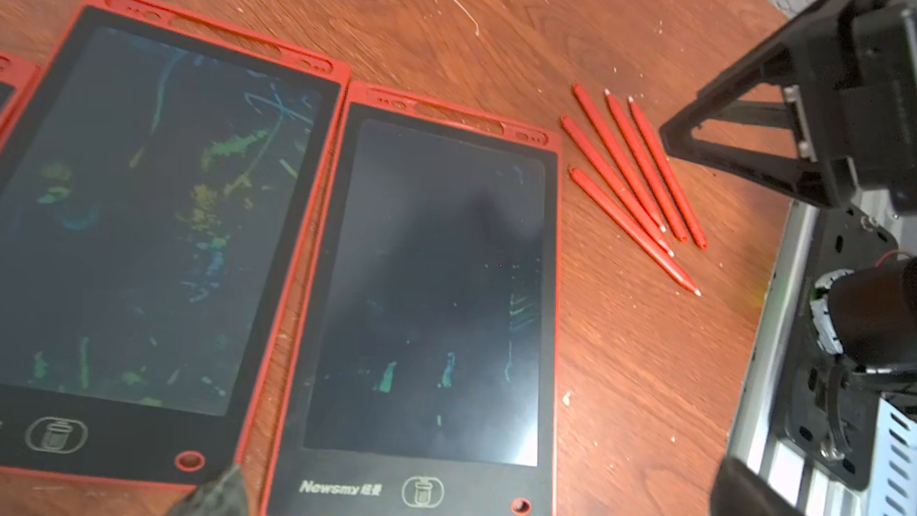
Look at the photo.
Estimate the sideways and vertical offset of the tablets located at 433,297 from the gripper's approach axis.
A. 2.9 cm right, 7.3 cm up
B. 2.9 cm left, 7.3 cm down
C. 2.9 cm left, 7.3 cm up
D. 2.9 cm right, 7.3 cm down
B.
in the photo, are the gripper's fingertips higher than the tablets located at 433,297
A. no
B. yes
A.
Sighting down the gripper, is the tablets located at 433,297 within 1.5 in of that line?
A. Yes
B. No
B.
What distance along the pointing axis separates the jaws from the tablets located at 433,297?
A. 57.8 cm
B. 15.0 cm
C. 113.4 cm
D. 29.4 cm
B.
